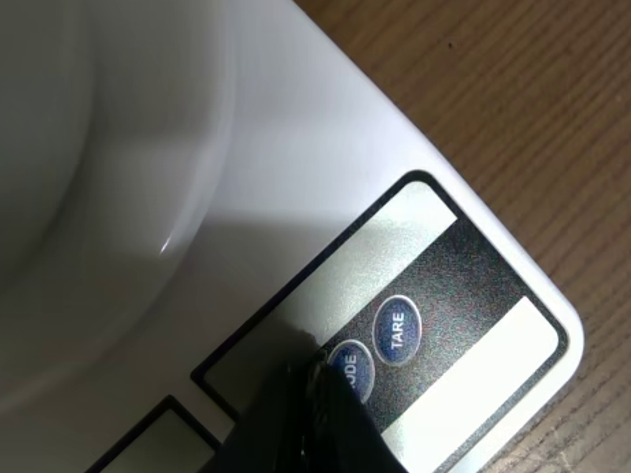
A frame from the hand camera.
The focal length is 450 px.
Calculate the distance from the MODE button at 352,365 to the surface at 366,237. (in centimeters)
2.8 cm

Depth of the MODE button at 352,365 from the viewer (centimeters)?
9.7 cm

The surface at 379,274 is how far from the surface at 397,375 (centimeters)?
2.3 cm

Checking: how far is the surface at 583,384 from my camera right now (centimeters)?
11.6 cm

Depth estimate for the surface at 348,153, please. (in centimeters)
9.7 cm

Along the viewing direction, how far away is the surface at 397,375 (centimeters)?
9.8 cm

